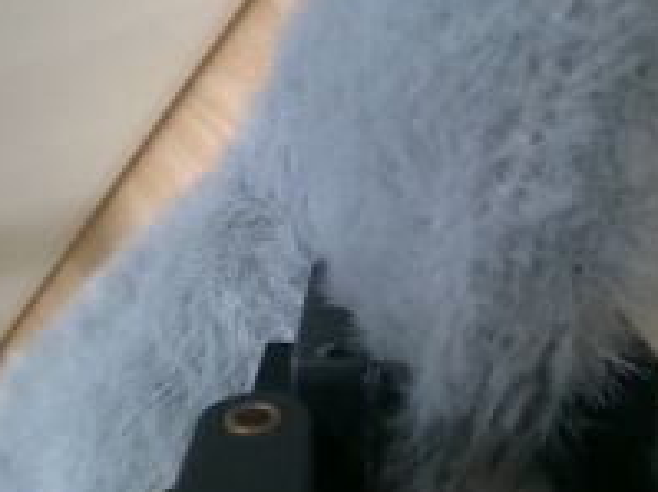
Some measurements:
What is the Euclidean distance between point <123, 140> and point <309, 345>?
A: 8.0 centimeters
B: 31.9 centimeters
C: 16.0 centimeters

C

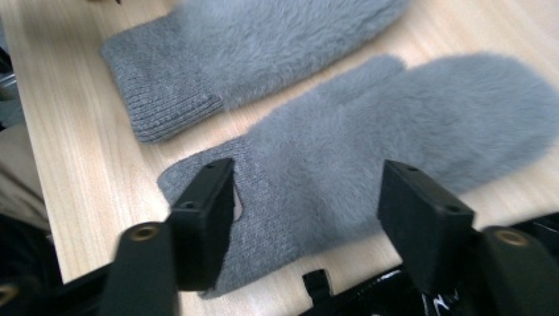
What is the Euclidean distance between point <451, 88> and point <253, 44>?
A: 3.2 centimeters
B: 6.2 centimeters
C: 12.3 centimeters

C

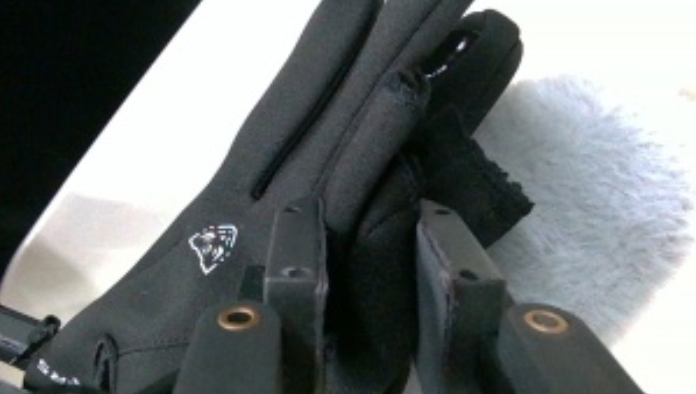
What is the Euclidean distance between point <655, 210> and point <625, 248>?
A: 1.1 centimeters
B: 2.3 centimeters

A

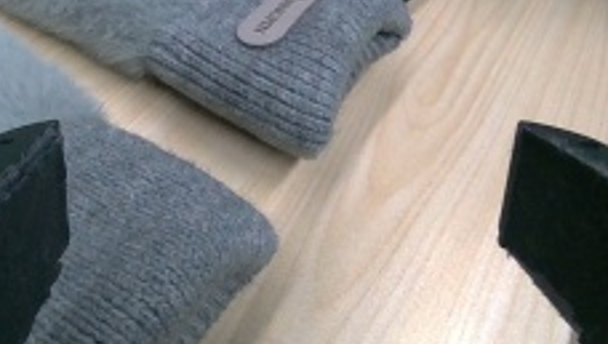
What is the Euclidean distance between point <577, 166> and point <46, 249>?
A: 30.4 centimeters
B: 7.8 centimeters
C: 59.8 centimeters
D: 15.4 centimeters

B

